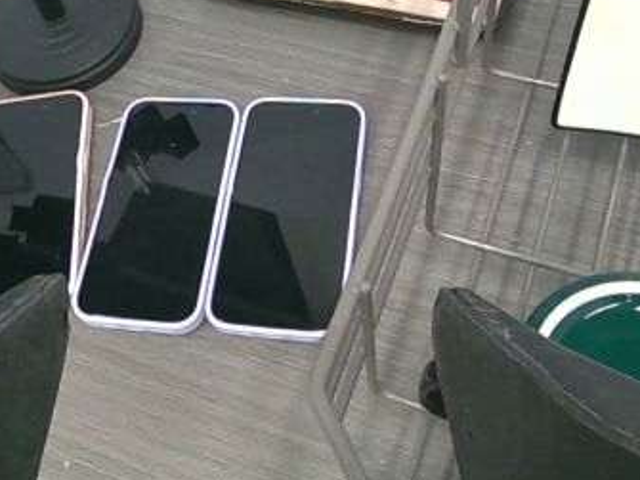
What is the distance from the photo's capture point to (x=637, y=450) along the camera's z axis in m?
0.073

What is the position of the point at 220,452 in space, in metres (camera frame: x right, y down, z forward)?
(-0.050, 0.106, 0.376)

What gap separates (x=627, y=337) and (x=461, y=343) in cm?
15.3

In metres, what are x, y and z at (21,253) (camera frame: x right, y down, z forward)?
(-0.174, 0.008, 0.424)

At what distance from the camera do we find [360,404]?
382 millimetres

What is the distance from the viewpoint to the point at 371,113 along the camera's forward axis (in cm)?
46.0

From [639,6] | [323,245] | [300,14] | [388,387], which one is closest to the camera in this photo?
[639,6]

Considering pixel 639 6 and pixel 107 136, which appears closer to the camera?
pixel 639 6

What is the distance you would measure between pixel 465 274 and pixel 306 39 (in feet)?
0.625

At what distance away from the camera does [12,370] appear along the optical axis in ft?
0.382

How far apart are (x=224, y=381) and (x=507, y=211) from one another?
0.181 metres

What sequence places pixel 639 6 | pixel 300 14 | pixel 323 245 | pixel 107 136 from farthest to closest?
1. pixel 300 14
2. pixel 107 136
3. pixel 323 245
4. pixel 639 6

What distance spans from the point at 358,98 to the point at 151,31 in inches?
6.09

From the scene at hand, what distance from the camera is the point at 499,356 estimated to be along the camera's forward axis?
0.111 metres

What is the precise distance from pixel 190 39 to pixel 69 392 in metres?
0.245

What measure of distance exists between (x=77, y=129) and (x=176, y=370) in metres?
0.173

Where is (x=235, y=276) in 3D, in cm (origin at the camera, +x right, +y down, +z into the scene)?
(-4.6, 2.0, 40.7)

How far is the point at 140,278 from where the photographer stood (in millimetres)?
411

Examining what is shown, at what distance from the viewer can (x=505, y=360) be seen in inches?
4.31

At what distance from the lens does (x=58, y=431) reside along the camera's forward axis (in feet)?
1.262

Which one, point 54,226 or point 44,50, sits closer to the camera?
point 54,226

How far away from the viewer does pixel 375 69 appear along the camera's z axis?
474 mm
